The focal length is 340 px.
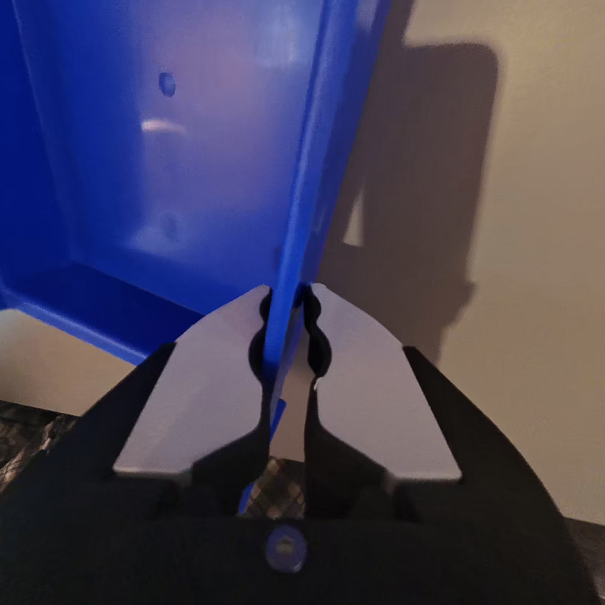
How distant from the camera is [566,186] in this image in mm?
133

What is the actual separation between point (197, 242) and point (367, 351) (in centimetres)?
14.4

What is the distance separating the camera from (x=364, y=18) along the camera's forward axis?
0.078 meters

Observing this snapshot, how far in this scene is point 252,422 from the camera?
0.071 metres

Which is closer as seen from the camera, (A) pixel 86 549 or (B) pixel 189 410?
(A) pixel 86 549

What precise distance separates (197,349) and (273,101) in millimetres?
119

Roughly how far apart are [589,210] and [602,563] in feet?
5.663

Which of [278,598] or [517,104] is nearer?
[278,598]

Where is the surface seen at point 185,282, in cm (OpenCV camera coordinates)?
(-7.8, -1.3, 22.1)

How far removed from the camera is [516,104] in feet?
0.415

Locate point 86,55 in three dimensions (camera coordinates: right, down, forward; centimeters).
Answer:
(-11.0, -12.4, 17.2)

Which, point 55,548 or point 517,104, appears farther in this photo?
point 517,104

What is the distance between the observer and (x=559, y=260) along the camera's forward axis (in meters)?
0.146

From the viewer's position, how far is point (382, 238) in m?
0.166

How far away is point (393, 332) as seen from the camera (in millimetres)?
190

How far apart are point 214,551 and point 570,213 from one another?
0.162m

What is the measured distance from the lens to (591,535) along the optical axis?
3.855ft

